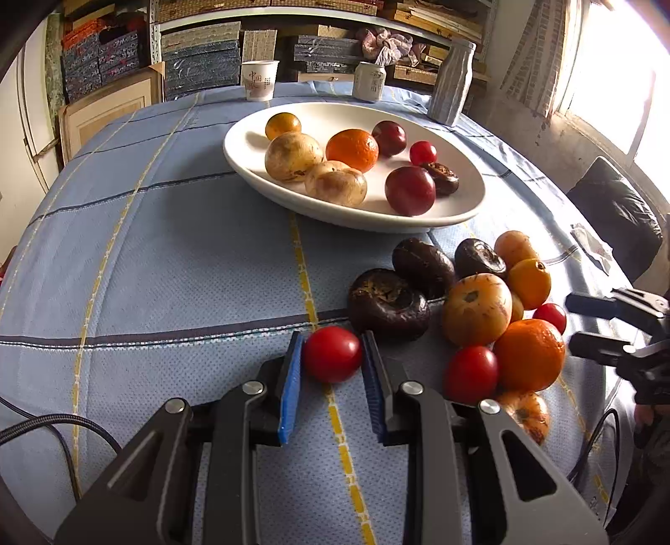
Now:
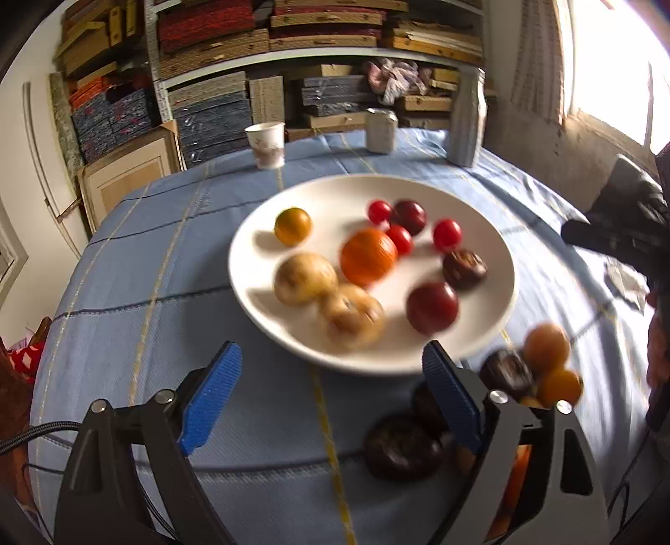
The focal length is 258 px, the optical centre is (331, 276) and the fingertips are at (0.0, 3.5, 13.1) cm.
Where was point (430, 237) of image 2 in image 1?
[408, 155]
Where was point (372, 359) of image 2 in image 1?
[356, 209]
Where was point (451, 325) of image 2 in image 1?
[427, 211]
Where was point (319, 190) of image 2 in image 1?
[308, 109]
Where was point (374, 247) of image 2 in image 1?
[360, 139]
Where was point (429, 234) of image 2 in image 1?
[407, 153]
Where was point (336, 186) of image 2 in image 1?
[325, 108]
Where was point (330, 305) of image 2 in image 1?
[319, 169]
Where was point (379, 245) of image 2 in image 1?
[365, 138]
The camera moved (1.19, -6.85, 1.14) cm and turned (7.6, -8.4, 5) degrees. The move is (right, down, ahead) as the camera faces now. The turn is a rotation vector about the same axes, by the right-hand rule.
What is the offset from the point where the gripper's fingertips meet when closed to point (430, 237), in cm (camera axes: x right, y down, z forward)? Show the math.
Same point in image 1: (408, 155)
Lens distortion: too large to triangulate
Depth ≈ 25.9 cm
Right of the camera ≈ 10.6 cm
Down from the camera ≈ -4.1 cm
Offset = (right, down, depth) − fingertips = (10.6, -4.1, 25.9) − (0.0, 3.5, 13.1) = (10.6, -7.6, 12.8) cm
Is that point where the fingertips would close? no
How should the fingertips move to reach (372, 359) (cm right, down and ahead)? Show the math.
Same point in image 1: (356, 209)
Lens distortion: small
Without the rotation = (356, 209) rotated by (-7.6, 8.4, -5) degrees = (389, 240)
Parallax in y = 240 − 359 = -119 px
Pixels from centre = 240 − 276 = -36 px
Depth = (focal length × move down − pixels from centre × move ahead) / parallax = (258 × (-6.85) − (-36) × 1.14) / (-119) = (-1767.3 − (-41.04)) / (-119) = -1726.26 / (-119) = 14.5 cm
Right of the camera ≈ 2.4 cm
Down from the camera ≈ 4.9 cm
Offset = (right, down, depth) − fingertips = (2.4, 4.9, 14.5) − (0.0, 3.5, 13.1) = (2.4, 1.4, 1.4) cm
Is that point where the fingertips would close? maybe
